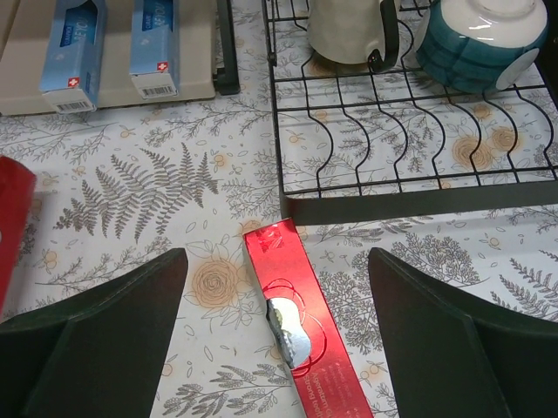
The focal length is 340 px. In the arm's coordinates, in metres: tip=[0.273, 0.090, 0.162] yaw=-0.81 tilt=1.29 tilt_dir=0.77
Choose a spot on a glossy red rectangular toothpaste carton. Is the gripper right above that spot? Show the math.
Glossy red rectangular toothpaste carton: pixel (301, 340)
Spot straight below the gripper: (282, 298)
Gap right in the picture: about 0.013 m
Gap up in the picture: about -0.029 m
Picture right, in the arm's axes = (cos(yaw), sin(yaw)) = (cos(-0.81), sin(-0.81)) = (0.689, -0.724)
Picture up, in the arm's axes = (-sin(yaw), cos(yaw)) = (0.724, 0.689)
Move = gap right * picture right + gap up * picture up = 0.013 * (0.689, -0.724) + (-0.029) * (0.724, 0.689) = (-0.012, -0.029) m
New position = tip + move = (0.273, 0.090) + (-0.012, -0.029) = (0.261, 0.061) m
Length of the move = sqrt((-0.012)^2 + (-0.029)^2) = 0.031 m
Lined up (within 0.02 m)? 0.031 >= 0.02, so no
